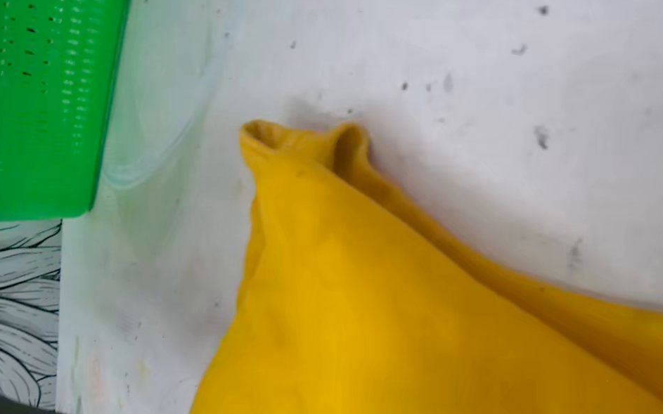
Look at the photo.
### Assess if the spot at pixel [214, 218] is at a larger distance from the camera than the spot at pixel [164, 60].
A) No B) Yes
A

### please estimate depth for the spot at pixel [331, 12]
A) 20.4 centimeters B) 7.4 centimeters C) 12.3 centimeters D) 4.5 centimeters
A

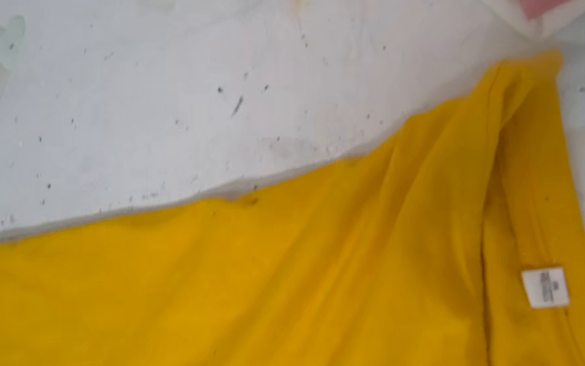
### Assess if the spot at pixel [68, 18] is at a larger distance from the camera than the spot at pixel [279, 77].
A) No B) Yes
B

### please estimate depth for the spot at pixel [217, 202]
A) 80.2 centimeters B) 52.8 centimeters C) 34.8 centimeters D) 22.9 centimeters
D

